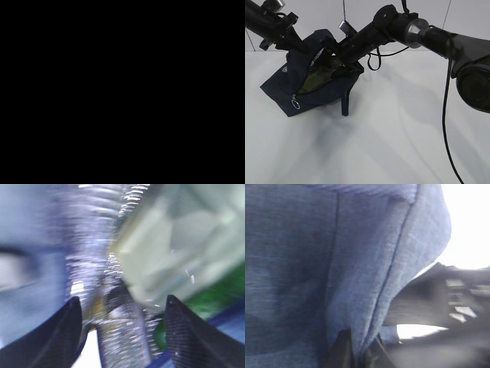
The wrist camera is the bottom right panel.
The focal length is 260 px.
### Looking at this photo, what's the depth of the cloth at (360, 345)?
About 10.1 centimetres

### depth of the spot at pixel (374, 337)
About 10.4 centimetres

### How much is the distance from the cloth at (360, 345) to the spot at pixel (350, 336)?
About 0.9 centimetres

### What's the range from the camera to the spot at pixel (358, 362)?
About 9.9 centimetres

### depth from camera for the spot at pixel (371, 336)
About 10.2 centimetres

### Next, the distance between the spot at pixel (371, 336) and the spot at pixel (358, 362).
About 1.1 centimetres

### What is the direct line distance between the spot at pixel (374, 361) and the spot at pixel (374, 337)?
About 1.5 centimetres

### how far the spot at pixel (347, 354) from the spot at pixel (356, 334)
About 1.5 centimetres

